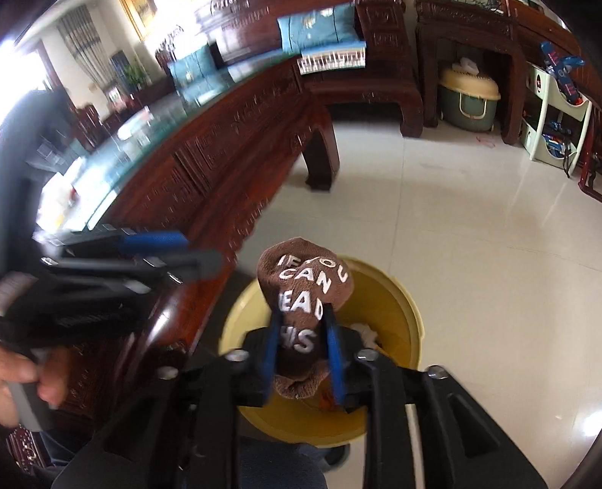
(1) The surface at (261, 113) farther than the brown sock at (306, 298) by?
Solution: 13.2 in
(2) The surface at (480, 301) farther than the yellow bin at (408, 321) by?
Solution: 8.0 in
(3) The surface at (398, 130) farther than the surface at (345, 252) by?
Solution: 12.3 in
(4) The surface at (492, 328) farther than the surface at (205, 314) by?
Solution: 3.2 in
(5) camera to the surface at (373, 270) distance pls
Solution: 13.3 in
